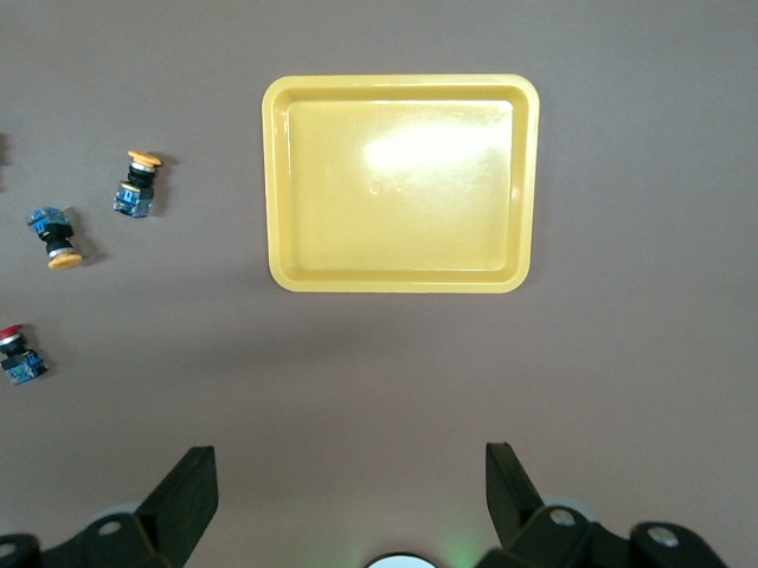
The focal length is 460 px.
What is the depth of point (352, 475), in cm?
67.3
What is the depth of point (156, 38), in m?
0.566
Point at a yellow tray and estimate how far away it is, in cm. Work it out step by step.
Pixel: (400, 174)
Endpoints: (267, 183), (533, 183)
Size in the image = 533 − 267 = 266 px
True size ≈ 32.9 cm
Distance from the camera = focal length × true size ÷ size in the image = 460 × 32.9 ÷ 266 = 56.9 cm
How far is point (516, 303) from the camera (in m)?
0.611
